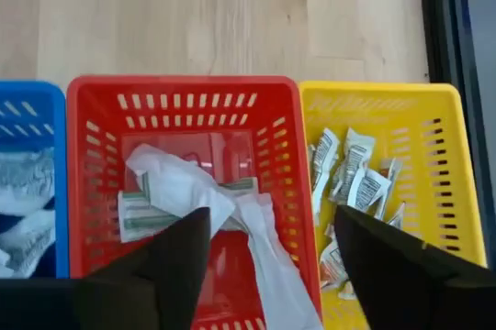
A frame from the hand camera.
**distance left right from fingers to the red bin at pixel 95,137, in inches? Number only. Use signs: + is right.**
-3.4

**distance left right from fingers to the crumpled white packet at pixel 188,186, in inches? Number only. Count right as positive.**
-1.7

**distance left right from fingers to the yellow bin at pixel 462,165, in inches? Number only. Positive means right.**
5.0

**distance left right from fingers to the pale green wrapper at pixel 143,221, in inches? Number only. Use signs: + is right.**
-2.8

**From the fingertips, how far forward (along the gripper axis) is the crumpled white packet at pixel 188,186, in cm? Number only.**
6.5

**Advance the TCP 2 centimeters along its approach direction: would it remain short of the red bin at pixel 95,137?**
yes

